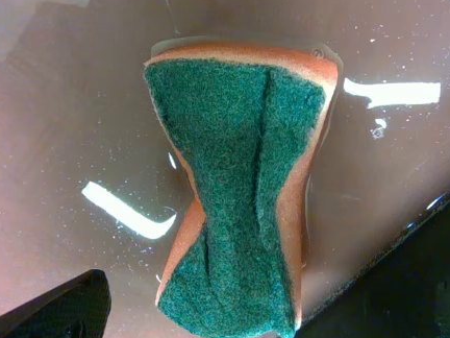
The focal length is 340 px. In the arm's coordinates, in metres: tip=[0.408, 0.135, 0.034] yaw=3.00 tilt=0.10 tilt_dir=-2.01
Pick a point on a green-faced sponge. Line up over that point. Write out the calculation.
Green-faced sponge: pixel (236, 190)
Spot straight below the gripper: (270, 263)
Error right in the picture ≈ -0.010 m
Error up in the picture ≈ 0.025 m
Picture right, in the arm's axes = (cos(yaw), sin(yaw)) = (cos(3.00), sin(3.00)) = (-0.990, 0.141)
Picture up, in the arm's axes = (-sin(yaw), cos(yaw)) = (-0.141, -0.990)
Move = error right × picture right + error up × picture up = -0.010 × (-0.990, 0.141) + 0.025 × (-0.141, -0.990) = (0.006, -0.026) m
Goal = tip + move = (0.408, 0.135) + (0.006, -0.026) = (0.414, 0.109) m
Length of the move = √(0.006² + (-0.026)²) = 0.027 m
Lined up before moving (within 0.02 m)? 0.027 ≥ 0.02, so no
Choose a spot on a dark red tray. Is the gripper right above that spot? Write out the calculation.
Dark red tray: pixel (45, 137)
Spot straight below the gripper: (270, 263)
Error right in the picture ≈ -0.076 m
Error up in the picture ≈ 0.034 m
Picture right, in the arm's axes = (cos(yaw), sin(yaw)) = (cos(3.00), sin(3.00)) = (-0.990, 0.141)
Picture up, in the arm's axes = (-sin(yaw), cos(yaw)) = (-0.141, -0.990)
Move = error right × picture right + error up × picture up = -0.076 × (-0.990, 0.141) + 0.034 × (-0.141, -0.990) = (0.070, -0.044) m
Goal = tip + move = (0.408, 0.135) + (0.070, -0.044) = (0.478, 0.091) m
Length of the move = √(0.070² + (-0.044)²) = 0.083 m
Lined up (within 0.02 m)? 0.083 ≥ 0.02, so no
